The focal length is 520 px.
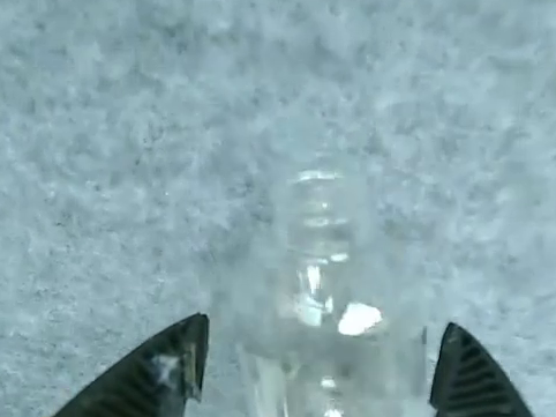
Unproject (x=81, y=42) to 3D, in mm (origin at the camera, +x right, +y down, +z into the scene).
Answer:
(-42, -36, 112)

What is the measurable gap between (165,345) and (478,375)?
6.2 centimetres

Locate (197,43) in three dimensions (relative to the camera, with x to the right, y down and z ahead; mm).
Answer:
(-17, -35, 111)

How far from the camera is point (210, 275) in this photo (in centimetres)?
13.7

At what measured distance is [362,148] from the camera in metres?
0.117

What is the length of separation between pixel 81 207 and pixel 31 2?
0.157 feet

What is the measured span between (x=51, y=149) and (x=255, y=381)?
8.3cm

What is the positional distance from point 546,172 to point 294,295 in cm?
6.3

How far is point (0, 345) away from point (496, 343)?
0.475 feet

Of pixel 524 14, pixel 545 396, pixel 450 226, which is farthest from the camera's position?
pixel 545 396

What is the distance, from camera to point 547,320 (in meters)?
0.133

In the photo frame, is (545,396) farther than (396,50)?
Yes

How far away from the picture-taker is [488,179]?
11.8 cm

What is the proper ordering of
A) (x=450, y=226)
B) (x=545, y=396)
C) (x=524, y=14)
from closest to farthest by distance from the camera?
(x=524, y=14), (x=450, y=226), (x=545, y=396)

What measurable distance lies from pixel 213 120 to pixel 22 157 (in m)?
0.049

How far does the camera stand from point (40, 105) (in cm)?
12.0

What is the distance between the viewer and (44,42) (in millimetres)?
113

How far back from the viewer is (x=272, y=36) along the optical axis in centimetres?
10.9

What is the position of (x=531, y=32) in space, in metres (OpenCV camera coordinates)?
(0.049, -0.034, 0.105)

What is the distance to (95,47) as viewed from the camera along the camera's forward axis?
4.43 inches

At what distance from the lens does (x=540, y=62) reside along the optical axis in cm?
10.7

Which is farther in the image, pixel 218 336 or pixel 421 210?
pixel 218 336

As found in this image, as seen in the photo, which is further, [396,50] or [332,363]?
[332,363]
